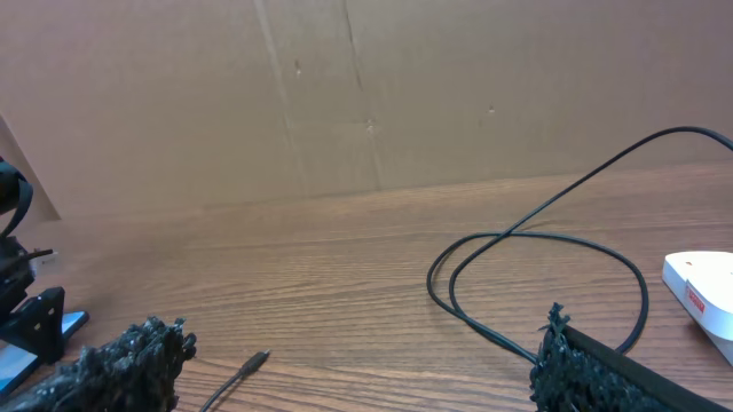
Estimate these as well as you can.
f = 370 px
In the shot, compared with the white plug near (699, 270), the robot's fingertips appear lower.
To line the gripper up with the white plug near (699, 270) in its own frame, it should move 27.7 centimeters right and 10.5 centimeters down.
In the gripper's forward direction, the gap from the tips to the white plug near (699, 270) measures 18.5 centimeters.
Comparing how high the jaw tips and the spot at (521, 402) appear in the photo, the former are higher.
